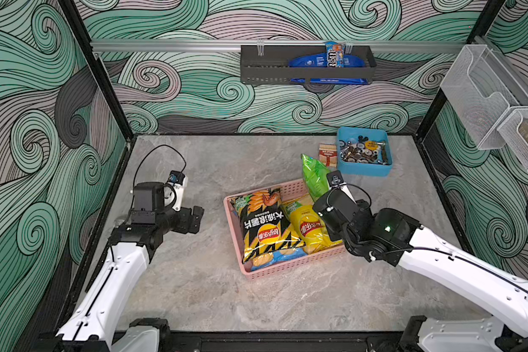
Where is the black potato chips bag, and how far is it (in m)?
(267, 228), 0.827 m
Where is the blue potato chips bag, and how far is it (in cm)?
(281, 257), 86.5 cm
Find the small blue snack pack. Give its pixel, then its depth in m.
(334, 51), 0.925 m
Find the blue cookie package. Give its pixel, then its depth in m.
(313, 60), 0.947 m
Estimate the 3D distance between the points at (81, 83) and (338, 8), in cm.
81.7
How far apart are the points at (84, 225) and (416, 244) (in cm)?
95.0
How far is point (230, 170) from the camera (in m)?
1.124
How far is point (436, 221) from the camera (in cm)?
98.8
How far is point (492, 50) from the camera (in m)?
0.861
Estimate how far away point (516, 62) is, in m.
0.816
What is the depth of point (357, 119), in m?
1.232
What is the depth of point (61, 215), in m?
0.866
